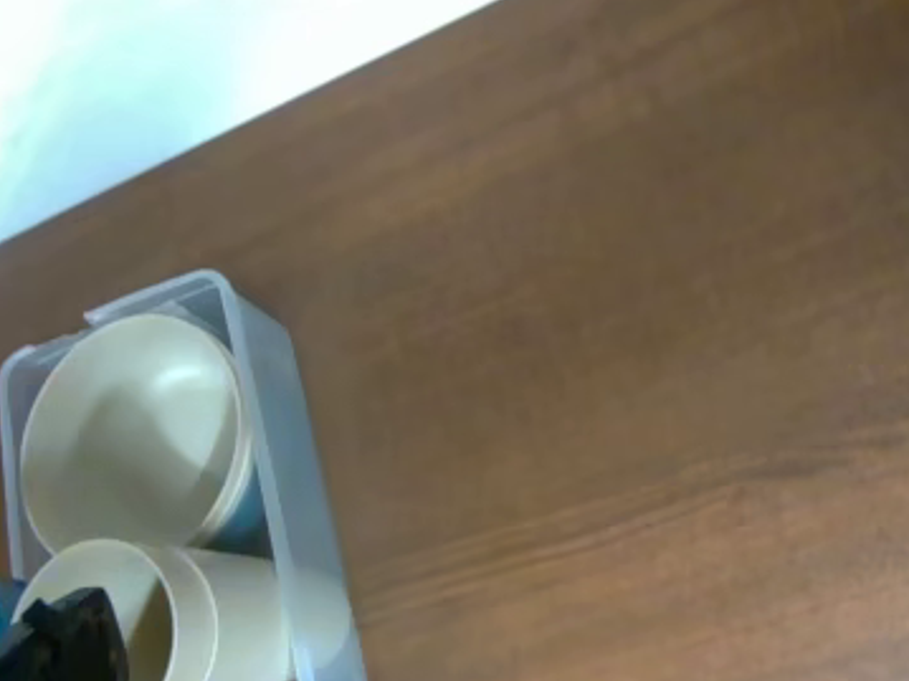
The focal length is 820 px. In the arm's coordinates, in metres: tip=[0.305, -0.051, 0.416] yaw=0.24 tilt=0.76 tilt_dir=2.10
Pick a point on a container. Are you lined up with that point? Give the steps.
Container: at (297, 537)
Where the gripper would land if lowered vertically: (709, 592)
Gap right in the picture ~ -0.239 m
Gap up in the picture ~ 0.030 m
Picture right, in the arm's axes = (cos(yaw), sin(yaw)) = (cos(0.24), sin(0.24)) = (0.971, 0.238)
Picture up, in the arm's axes = (-sin(yaw), cos(yaw)) = (-0.238, 0.971)
Move = gap right * picture right + gap up * picture up = -0.239 * (0.971, 0.238) + 0.030 * (-0.238, 0.971) = (-0.239, -0.028) m
Target = tip + move = (0.305, -0.051) + (-0.239, -0.028) = (0.066, -0.079) m
Length of the move = sqrt((-0.239)**2 + (-0.028)**2) = 0.241 m
Lined up (within 0.02 m)? 0.241 >= 0.02, so no
